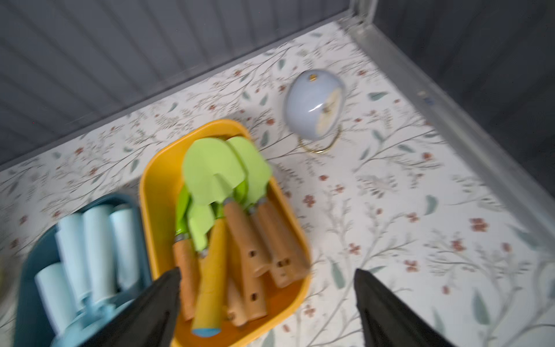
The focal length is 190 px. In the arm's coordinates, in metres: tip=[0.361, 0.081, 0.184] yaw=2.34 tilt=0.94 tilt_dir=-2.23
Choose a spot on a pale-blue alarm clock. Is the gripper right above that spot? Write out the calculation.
Pale-blue alarm clock: pixel (315, 105)
Where the gripper would land: (289, 278)
Gap right in the picture ≈ 0.040 m
Gap up in the picture ≈ 0.176 m
Picture right, in the arm's axes = (cos(yaw), sin(yaw)) = (cos(2.34), sin(2.34)) = (-0.696, 0.718)
Picture up, in the arm's axes = (-sin(yaw), cos(yaw)) = (-0.718, -0.696)
Move = gap right · picture right + gap up · picture up = 0.040 · (-0.696, 0.718) + 0.176 · (-0.718, -0.696) = (-0.154, -0.094) m
Goal = tip + move = (0.361, 0.081) + (-0.154, -0.094) = (0.207, -0.013) m
Distance to move = √((-0.154)² + (-0.094)²) = 0.180 m
Lined up (within 0.02 m)? 0.180 ≥ 0.02, so no
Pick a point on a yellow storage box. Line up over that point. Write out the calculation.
Yellow storage box: pixel (149, 198)
Where the gripper would land: (289, 278)
Gap right in the picture ≈ -0.187 m
Gap up in the picture ≈ 0.087 m
Picture right, in the arm's axes = (cos(yaw), sin(yaw)) = (cos(2.34), sin(2.34)) = (-0.696, 0.718)
Picture up, in the arm's axes = (-sin(yaw), cos(yaw)) = (-0.718, -0.696)
Move = gap right · picture right + gap up · picture up = -0.187 · (-0.696, 0.718) + 0.087 · (-0.718, -0.696) = (0.068, -0.195) m
Goal = tip + move = (0.361, 0.081) + (0.068, -0.195) = (0.429, -0.114) m
Distance to move = √(0.068² + (-0.195)²) = 0.207 m
Lined up before moving (within 0.02 m)? 0.207 ≥ 0.02, so no
